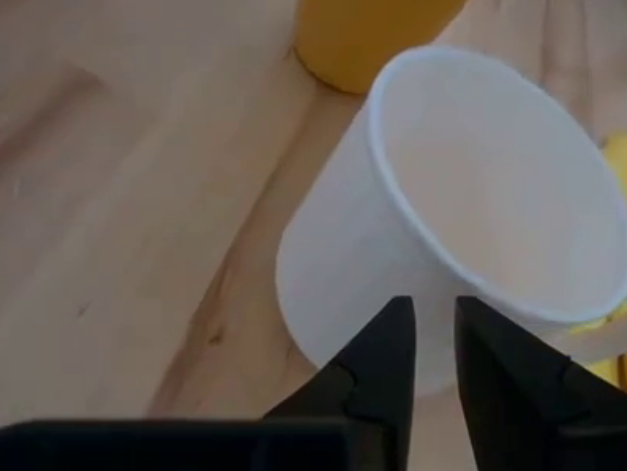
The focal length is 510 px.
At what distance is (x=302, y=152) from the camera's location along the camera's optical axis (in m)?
0.229

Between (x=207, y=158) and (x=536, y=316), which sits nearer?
(x=536, y=316)

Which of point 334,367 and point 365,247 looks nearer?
point 334,367

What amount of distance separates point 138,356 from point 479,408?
11.4cm

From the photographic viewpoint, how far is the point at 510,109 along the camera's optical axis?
151 millimetres

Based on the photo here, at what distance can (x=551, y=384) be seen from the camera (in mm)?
62

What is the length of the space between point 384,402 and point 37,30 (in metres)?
0.211

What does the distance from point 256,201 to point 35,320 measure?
3.29 inches

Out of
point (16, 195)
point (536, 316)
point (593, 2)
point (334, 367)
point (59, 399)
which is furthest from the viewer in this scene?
point (593, 2)

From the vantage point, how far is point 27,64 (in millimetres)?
202

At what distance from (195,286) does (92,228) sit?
38 mm

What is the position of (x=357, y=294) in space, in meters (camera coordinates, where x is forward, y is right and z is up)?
(0.131, 0.012, -0.015)

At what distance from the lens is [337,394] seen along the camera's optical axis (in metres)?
0.064

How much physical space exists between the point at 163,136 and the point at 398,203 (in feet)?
0.425

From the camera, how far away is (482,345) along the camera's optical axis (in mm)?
78

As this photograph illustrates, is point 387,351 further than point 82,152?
No

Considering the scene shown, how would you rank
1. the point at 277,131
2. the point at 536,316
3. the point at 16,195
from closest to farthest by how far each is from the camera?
the point at 536,316 → the point at 16,195 → the point at 277,131

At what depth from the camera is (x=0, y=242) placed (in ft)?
0.548

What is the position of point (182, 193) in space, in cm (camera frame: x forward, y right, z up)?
(19.8, -4.7, 1.5)

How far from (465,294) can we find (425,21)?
158 millimetres

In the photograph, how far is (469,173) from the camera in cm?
16.6

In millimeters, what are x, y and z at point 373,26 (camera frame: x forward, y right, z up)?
(224, 27, 93)

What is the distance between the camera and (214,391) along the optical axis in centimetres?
16.5
